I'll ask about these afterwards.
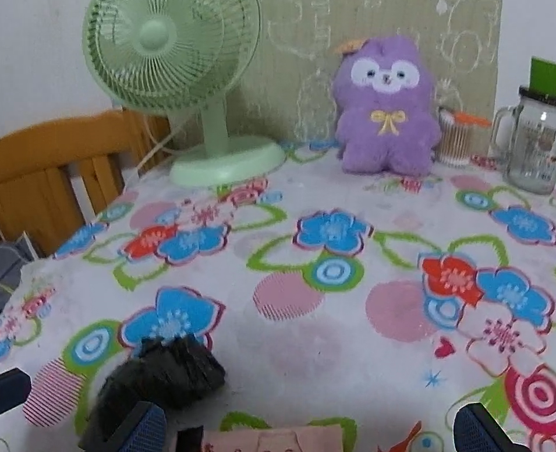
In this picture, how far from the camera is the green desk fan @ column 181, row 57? 35.4 cm.
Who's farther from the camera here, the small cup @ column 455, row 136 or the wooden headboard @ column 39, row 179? The wooden headboard.
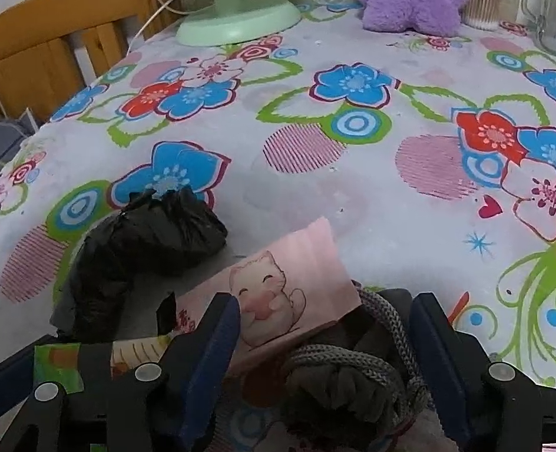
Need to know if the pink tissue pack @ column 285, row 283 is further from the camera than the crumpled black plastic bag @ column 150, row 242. No.
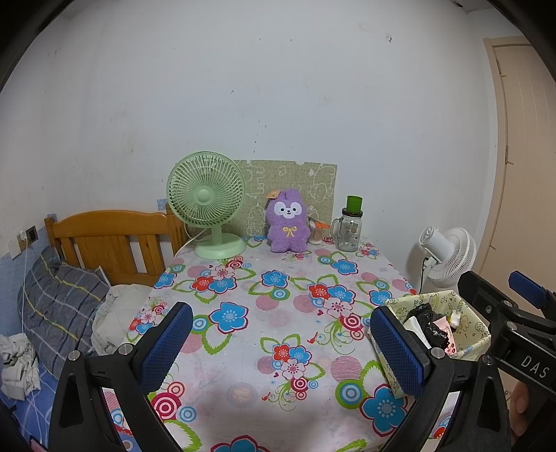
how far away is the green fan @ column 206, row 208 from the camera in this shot 53.5 cm.
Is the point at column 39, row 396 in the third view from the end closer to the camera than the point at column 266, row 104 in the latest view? Yes.
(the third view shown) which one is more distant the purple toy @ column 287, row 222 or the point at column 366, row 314 The purple toy @ column 287, row 222.
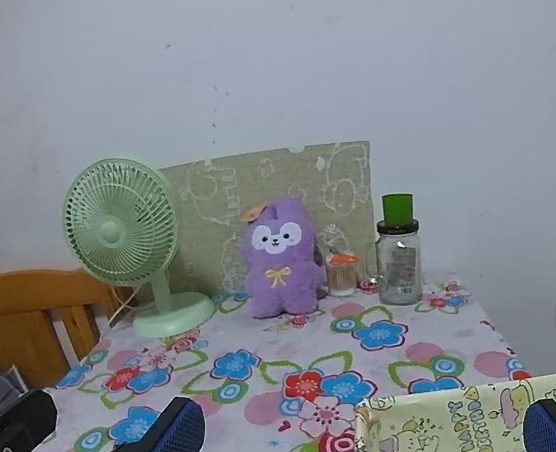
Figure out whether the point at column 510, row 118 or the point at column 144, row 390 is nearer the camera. The point at column 144, row 390.
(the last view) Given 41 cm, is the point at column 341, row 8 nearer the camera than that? No.
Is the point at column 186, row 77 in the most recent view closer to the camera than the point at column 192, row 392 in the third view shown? No.
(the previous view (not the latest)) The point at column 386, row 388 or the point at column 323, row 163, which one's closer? The point at column 386, row 388.
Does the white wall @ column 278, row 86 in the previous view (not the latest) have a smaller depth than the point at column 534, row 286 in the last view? Yes.
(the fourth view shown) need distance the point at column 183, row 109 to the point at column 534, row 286 85.3 cm.
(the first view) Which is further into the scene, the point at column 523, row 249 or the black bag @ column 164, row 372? The point at column 523, row 249.
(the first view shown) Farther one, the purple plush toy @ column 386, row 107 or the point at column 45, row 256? The point at column 45, row 256.
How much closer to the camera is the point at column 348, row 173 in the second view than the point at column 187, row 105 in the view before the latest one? 38.7 cm.
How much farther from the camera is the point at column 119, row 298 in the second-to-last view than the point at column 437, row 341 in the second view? 45.2 cm.
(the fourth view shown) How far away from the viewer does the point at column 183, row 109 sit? 76.3 cm.
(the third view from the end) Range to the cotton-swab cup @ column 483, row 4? 34.9 cm.
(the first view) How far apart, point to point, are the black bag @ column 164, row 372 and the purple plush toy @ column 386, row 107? 39.3 cm.
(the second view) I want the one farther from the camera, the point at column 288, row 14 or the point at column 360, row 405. The point at column 288, row 14.
